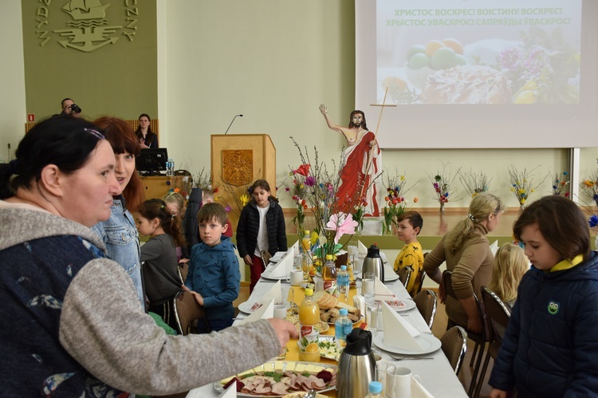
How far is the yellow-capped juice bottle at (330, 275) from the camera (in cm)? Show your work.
Endpoints: (329, 254), (329, 290)
Physical span ≈ 20.3 cm
Apparent span = 290 − 254 = 36 px
Focal length ≈ 490 px
Depth = focal length × physical span ÷ apparent span = 490 × 20.3 ÷ 36 = 276.3 cm
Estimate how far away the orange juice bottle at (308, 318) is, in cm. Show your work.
Endpoints: (310, 284), (309, 361)
Physical span ≈ 28.1 cm
Apparent span = √((310 − 309)² + (361 − 284)²) = 77 px
Depth = focal length × physical span ÷ apparent span = 490 × 28.1 ÷ 77 = 178.8 cm
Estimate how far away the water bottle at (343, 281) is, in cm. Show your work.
Endpoints: (343, 265), (343, 302)
Physical span ≈ 19.8 cm
Apparent span = 302 − 265 = 37 px
Depth = focal length × physical span ÷ apparent span = 490 × 19.8 ÷ 37 = 262.2 cm
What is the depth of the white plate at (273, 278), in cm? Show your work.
Endpoints: (261, 277), (287, 278)
Physical span ≈ 17.0 cm
Apparent span = √((287 − 261)² + (278 − 277)²) = 26 px
Depth = focal length × physical span ÷ apparent span = 490 × 17.0 ÷ 26 = 320.4 cm
